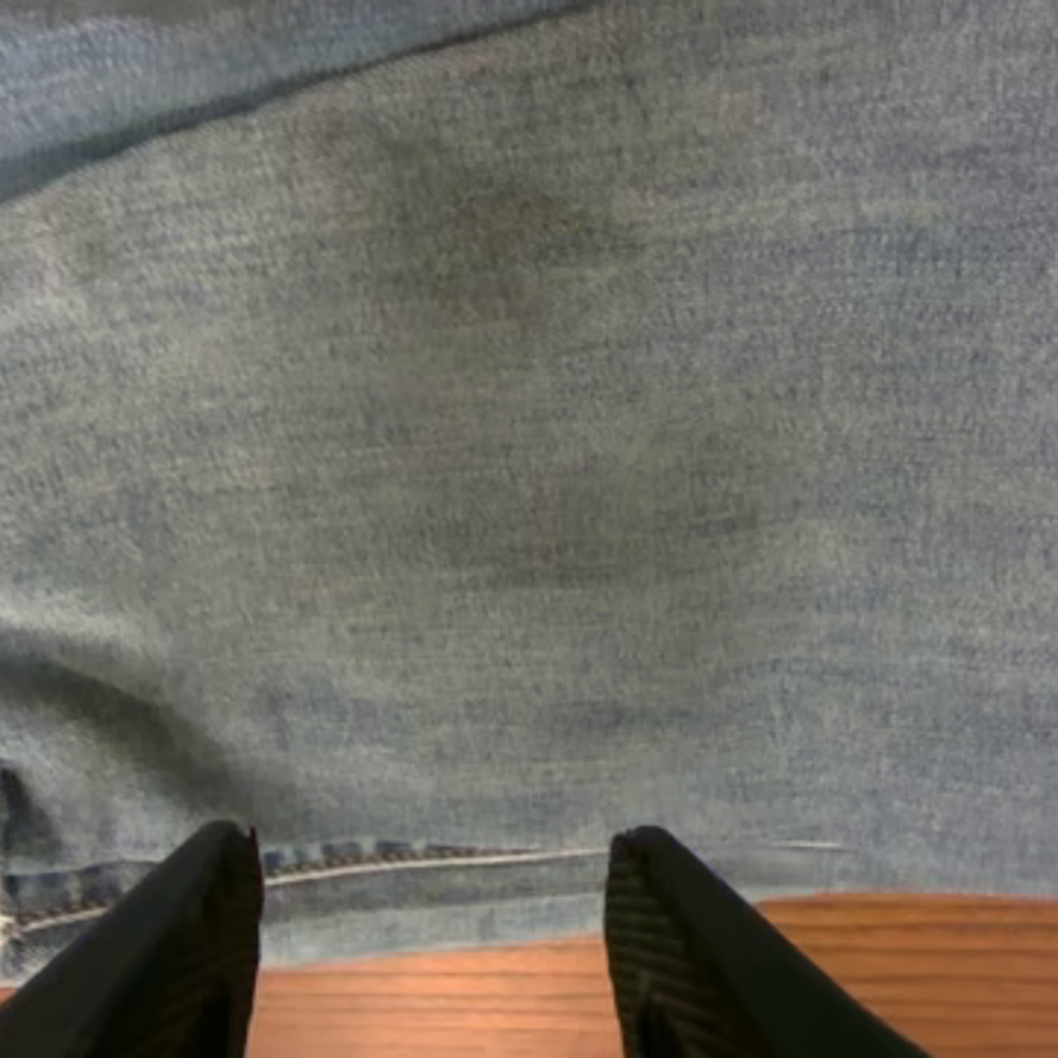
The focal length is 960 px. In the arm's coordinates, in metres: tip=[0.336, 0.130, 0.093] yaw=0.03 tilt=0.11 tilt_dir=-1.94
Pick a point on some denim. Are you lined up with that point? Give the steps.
Denim: pixel (650, 415)
Going straight down, the gripper lands at: (455, 441)
Gap right in the image ≈ 0.036 m
Gap up in the image ≈ 0.006 m
Image right, in the arm's axes = (cos(yaw), sin(yaw)) = (cos(0.03), sin(0.03)) = (1.000, 0.030)
Image up, in the arm's axes = (-sin(yaw), cos(yaw)) = (-0.030, 1.000)
Move = gap right × image right + gap up × image up = 0.036 × (1.000, 0.030) + 0.006 × (-0.030, 1.000) = (0.036, 0.007) m
New position = tip + move = (0.336, 0.130) + (0.036, 0.007) = (0.372, 0.137) m
Distance to move = √(0.036² + 0.007²) = 0.037 m
Lined up (within 0.02 m)? 0.037 ≥ 0.02, so no
